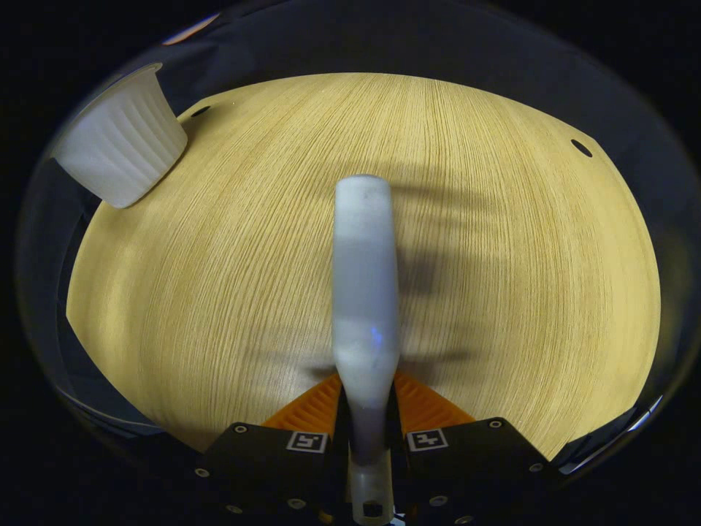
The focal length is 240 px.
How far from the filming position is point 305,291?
0.148 m

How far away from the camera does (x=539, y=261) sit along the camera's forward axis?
14.0 cm

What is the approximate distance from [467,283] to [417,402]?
91mm

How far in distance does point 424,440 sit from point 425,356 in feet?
0.246

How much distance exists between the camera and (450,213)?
6.18 inches

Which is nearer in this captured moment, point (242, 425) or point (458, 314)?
point (242, 425)

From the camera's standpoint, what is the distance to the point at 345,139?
0.187 metres

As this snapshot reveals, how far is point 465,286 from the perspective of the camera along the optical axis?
0.461 ft

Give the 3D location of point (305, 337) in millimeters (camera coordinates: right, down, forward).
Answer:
(-29, 53, 140)

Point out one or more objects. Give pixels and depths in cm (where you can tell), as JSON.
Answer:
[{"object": "ribbed white bin", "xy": [121, 146]}, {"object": "pale broom", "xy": [366, 277]}, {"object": "wooden table", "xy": [512, 292], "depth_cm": 13.5}]

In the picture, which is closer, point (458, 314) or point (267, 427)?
point (267, 427)

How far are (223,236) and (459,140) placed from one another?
235 mm

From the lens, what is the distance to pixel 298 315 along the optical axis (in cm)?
14.4

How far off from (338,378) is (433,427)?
0.209 feet

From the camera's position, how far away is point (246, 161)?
19.2 cm

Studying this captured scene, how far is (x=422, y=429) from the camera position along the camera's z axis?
6.9 centimetres

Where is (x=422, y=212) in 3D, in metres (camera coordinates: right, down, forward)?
(0.051, -0.041, 0.159)

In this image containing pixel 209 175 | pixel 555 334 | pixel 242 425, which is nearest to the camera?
pixel 242 425
